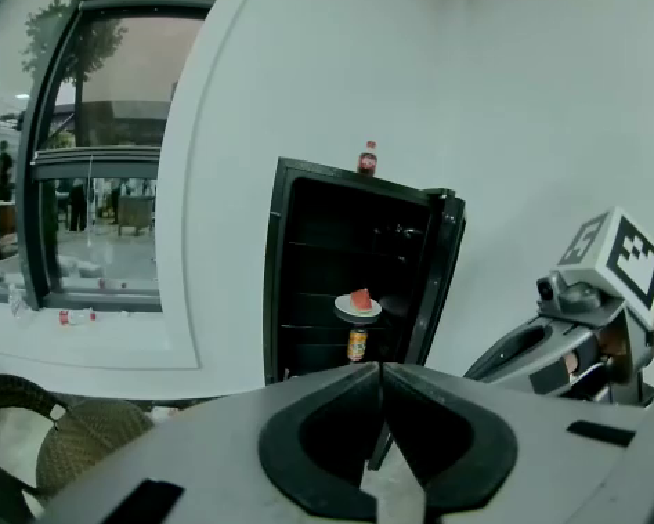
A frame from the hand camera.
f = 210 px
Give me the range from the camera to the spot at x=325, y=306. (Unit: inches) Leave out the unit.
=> 28.2
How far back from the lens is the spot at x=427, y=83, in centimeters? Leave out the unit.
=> 74.1
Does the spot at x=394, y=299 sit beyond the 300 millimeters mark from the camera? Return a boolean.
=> True
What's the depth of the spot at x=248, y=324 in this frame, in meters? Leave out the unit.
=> 0.801
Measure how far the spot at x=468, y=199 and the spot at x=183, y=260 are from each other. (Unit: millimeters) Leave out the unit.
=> 1069
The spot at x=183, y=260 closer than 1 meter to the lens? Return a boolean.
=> True
